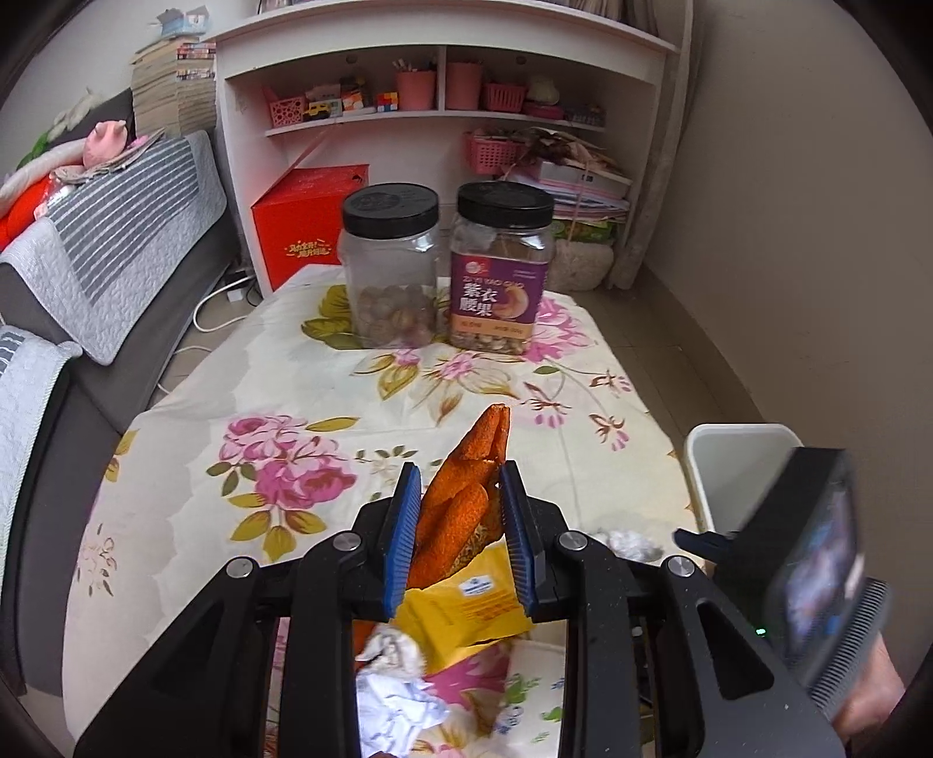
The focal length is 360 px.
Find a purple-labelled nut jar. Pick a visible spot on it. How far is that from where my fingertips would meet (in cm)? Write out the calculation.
Where the fingertips would meet: pixel (459, 479), depth ≈ 13.1 cm
Purple-labelled nut jar: pixel (502, 274), depth ≈ 32.1 cm
Ahead = object depth − fingertip depth = 32.1 − 13.1 = 19.0 cm
Right of the fingertips ≈ 3.9 cm
Down from the fingertips ≈ -13.7 cm
Distance = √(ahead² + right² + down²) = √(19.0² + 3.9² + (-13.7)²) = 23.7 cm
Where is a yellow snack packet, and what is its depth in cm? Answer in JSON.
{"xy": [467, 607], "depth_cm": 19.5}
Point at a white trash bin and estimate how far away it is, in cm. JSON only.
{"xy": [735, 461], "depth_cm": 37.2}
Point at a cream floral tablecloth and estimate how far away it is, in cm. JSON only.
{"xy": [327, 385], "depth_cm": 35.4}
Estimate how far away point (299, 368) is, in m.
0.369
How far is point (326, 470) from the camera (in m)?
0.289
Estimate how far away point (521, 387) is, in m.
0.356
